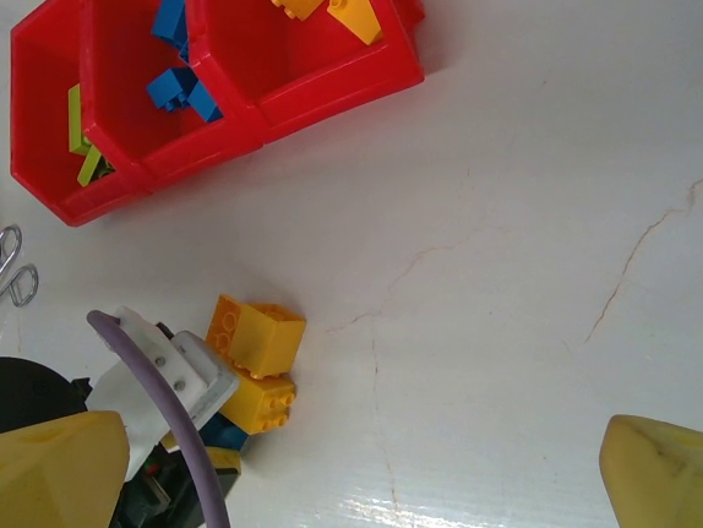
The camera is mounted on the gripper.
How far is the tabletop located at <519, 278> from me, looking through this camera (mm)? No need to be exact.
257
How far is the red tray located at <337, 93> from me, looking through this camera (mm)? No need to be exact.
288
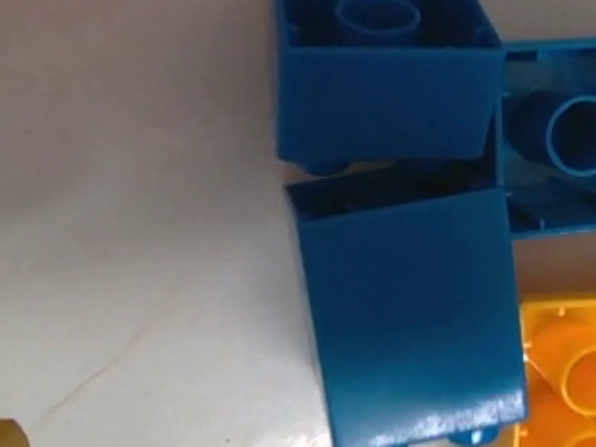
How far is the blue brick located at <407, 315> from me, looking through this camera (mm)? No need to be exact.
114
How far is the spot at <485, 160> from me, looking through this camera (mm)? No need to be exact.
119
